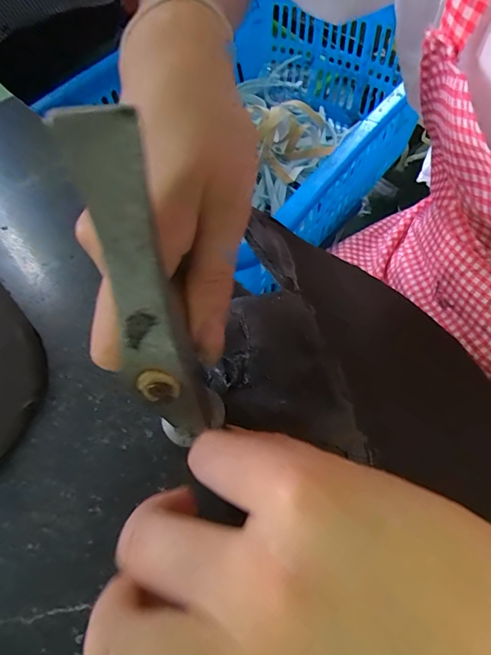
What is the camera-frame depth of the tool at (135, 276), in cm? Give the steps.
Edges: (88, 107), (188, 447)
True size across the line of sight ~ 10.5 cm
Apparent size = sqrt((188 - 88)**2 + (447 - 107)**2) = 354 px
Focal length ~ 420 px
Distance = focal length * true size / apparent size = 420 * 10.5 / 354 = 12.5 cm
